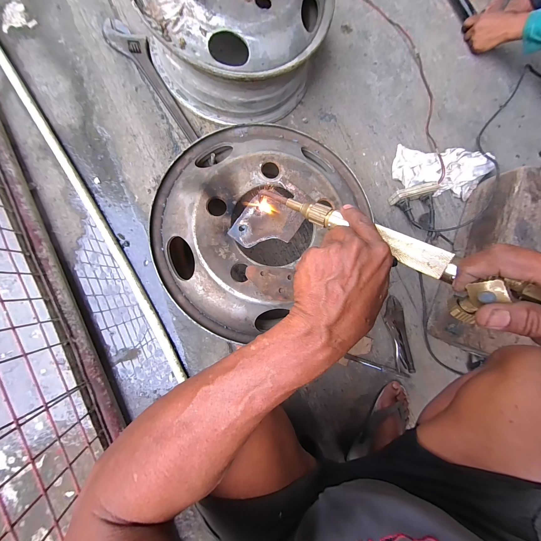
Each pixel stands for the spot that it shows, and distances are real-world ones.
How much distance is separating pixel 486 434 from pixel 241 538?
1.179ft

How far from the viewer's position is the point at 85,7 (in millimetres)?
592

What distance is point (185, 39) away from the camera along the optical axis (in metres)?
0.461

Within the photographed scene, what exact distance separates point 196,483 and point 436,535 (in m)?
0.231

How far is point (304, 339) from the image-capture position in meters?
0.193

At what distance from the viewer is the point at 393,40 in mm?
746

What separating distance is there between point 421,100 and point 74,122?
3.295ft

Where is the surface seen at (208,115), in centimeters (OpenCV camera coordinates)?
(-16.7, -41.8, 62.1)

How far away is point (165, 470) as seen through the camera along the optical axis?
7.06 inches

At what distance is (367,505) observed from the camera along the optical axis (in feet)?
0.857

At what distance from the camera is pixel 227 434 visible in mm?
188

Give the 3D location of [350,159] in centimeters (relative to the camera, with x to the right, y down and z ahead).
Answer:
(23.7, -33.0, 68.6)

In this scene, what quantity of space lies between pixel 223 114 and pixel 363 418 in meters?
0.900

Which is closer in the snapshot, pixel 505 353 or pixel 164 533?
pixel 164 533

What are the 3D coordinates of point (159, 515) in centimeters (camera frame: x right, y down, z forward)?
(-8.7, 19.2, 18.1)

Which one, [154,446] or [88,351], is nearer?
[154,446]

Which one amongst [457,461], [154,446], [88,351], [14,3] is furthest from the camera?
[14,3]

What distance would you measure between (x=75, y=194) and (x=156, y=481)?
64.9 centimetres

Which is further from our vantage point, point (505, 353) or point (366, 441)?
point (366, 441)

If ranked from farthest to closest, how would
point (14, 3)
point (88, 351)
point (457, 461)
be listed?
point (14, 3)
point (88, 351)
point (457, 461)

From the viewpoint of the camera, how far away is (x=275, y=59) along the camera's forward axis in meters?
0.490

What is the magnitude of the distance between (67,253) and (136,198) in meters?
0.204

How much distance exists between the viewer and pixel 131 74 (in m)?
0.605
